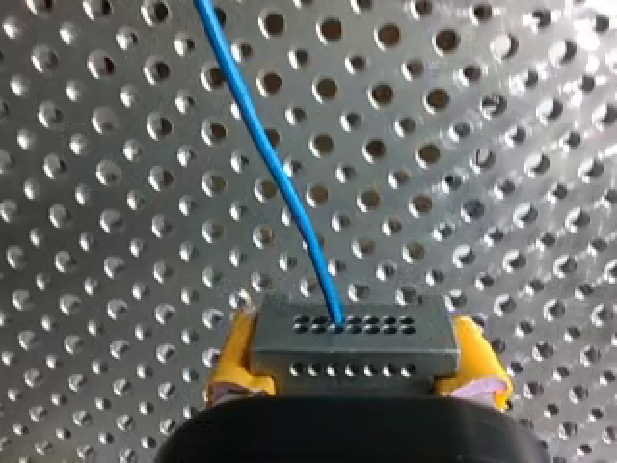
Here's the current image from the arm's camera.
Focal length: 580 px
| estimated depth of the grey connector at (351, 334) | 11.0 cm |
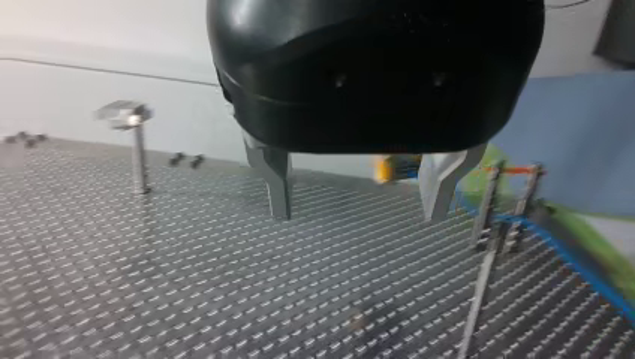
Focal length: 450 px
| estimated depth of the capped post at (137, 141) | 53.3 cm |
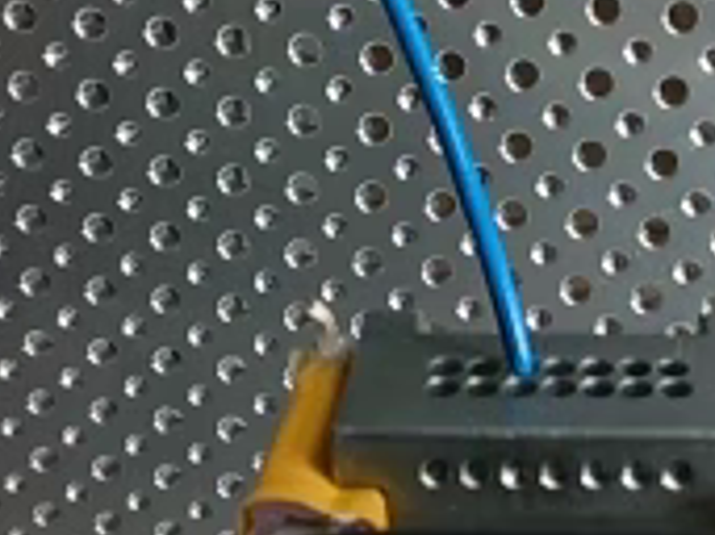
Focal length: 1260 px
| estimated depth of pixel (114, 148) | 36.0 cm |
